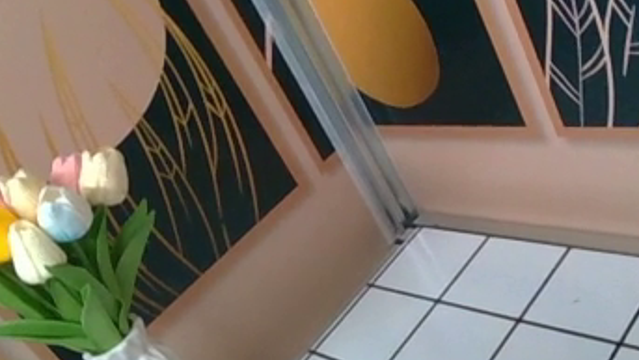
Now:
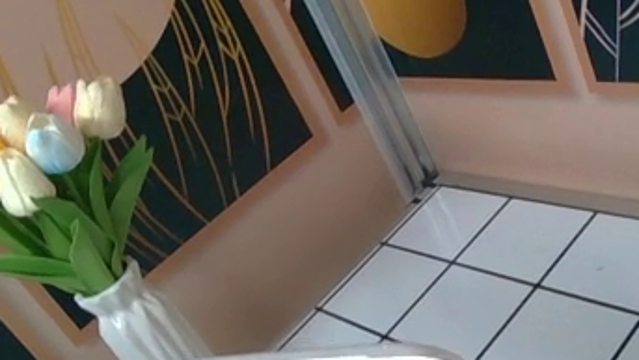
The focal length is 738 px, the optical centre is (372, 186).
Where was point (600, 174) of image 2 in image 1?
[572, 210]
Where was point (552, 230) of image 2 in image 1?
[529, 266]
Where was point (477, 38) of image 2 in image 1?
[451, 88]
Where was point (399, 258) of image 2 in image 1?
[386, 299]
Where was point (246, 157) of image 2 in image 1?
[236, 209]
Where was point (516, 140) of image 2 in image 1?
[491, 181]
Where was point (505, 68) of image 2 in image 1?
[478, 115]
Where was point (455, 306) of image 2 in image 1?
[443, 343]
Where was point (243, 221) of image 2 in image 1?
[235, 270]
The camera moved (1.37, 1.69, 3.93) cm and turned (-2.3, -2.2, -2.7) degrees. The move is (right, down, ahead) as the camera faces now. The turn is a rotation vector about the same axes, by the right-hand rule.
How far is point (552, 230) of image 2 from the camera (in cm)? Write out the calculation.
In image 1: (529, 266)
Lens distortion: small
Corrected for the turn = (529, 266) rotated by (2.3, 2.2, 2.7) degrees = (555, 245)
Parallax in y = 245 - 230 = 15 px
Pixels from centre = 245 - 186 = 59 px
Depth = (focal length · move down - pixels from centre · move ahead) / parallax = (738 · 1.69 - 59 · 3.93) / 15 = (1247.22 - 231.87) / 15 = 1015.35 / 15 = 67.7 cm
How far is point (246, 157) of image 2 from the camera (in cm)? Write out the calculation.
In image 1: (236, 209)
Lens distortion: small
Corrected for the turn = (236, 209) rotated by (2.3, 2.2, 2.7) degrees = (265, 174)
Parallax in x = 265 - 246 = 19 px
Pixels from centre = 265 - 372 = -107 px
Depth = (focal length · move right - pixels from centre · move ahead) / parallax = (738 · 1.37 - (-107) · 3.93) / 19 = (1011.06 - (-420.51)) / 19 = 1431.57 / 19 = 75.3 cm
